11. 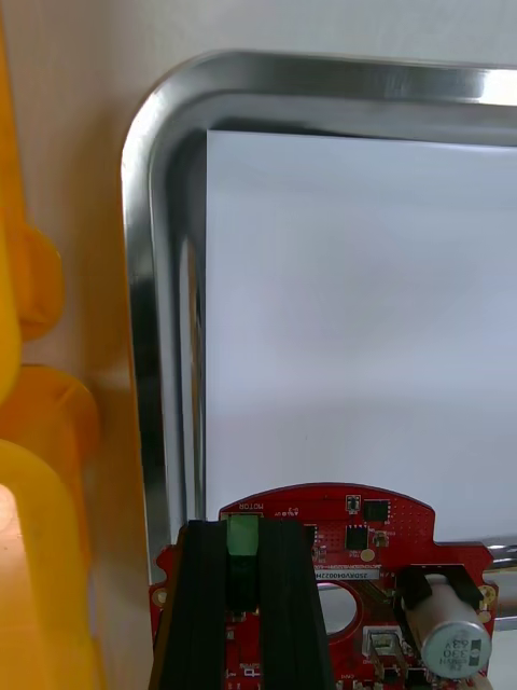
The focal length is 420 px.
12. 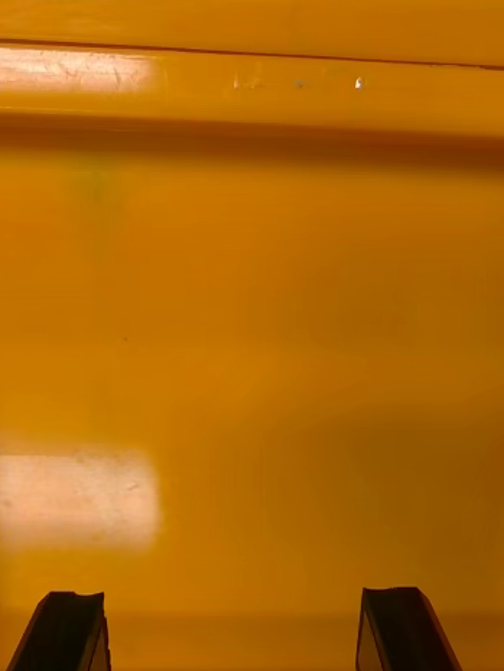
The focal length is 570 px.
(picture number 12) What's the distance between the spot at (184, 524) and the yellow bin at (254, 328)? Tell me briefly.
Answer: 10.1 cm
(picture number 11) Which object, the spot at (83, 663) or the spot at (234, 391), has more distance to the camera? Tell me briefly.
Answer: The spot at (234, 391).
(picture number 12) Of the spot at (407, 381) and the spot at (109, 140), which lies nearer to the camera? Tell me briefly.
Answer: Should be the spot at (109, 140).
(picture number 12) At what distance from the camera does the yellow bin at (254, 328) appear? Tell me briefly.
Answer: Around 22.7 cm.
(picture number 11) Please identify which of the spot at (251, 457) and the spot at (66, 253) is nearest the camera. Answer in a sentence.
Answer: The spot at (66, 253) sits closer.
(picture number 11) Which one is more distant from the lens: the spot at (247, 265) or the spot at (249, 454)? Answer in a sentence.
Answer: The spot at (249, 454) is more distant.
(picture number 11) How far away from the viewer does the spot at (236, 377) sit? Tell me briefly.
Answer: Close to 19.0 cm.
